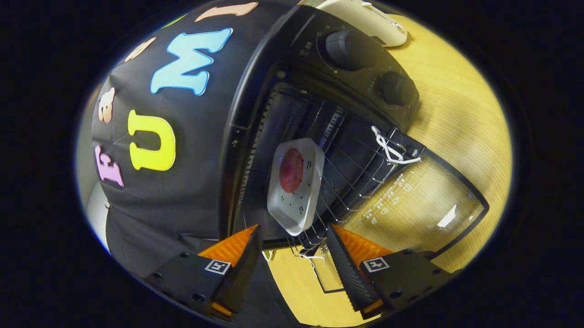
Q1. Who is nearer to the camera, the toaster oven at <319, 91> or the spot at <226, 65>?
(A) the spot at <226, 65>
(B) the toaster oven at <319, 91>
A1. (B) the toaster oven at <319, 91>

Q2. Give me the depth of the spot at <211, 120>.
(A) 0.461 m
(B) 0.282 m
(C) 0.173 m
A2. (A) 0.461 m

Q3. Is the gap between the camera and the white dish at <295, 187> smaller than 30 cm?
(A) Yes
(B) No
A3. (A) Yes

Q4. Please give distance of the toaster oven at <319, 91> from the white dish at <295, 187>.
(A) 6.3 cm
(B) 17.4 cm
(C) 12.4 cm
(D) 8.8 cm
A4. (B) 17.4 cm

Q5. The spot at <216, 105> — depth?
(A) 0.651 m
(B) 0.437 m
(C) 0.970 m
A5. (B) 0.437 m

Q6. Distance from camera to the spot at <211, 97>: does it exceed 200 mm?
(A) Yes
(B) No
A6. (A) Yes

